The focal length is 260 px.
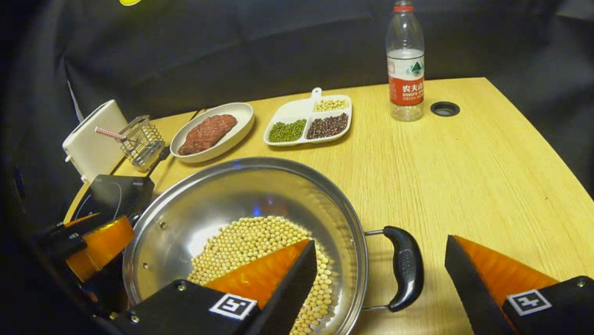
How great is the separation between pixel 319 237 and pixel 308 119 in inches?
10.90

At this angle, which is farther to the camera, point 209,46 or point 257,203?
point 209,46

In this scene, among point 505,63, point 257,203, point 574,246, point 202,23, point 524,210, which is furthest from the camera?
point 202,23

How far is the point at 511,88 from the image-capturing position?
0.40 m

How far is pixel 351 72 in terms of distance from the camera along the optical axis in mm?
525

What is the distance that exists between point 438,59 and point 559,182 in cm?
39.7

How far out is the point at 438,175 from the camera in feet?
0.92

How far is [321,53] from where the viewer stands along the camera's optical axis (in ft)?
1.68

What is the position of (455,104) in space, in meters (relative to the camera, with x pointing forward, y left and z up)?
(0.384, -0.289, 0.131)

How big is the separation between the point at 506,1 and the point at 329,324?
68.9 cm

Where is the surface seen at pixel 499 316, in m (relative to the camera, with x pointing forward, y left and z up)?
(0.054, -0.064, -0.067)

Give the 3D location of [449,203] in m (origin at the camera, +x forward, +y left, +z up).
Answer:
(0.243, -0.168, -0.052)

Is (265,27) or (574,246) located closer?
(574,246)

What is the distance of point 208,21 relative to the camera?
51.5 centimetres

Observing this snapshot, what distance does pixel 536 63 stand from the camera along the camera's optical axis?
32.7cm

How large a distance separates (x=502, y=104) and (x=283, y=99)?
495mm

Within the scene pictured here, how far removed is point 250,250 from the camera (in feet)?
0.91

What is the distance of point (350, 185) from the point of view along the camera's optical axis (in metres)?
0.32

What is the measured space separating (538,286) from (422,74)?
376 mm

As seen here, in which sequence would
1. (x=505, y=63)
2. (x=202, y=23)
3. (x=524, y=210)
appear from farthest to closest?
(x=202, y=23) → (x=505, y=63) → (x=524, y=210)

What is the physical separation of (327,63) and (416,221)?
44.3 centimetres

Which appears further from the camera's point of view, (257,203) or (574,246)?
(257,203)

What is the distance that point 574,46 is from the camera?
0.743 ft
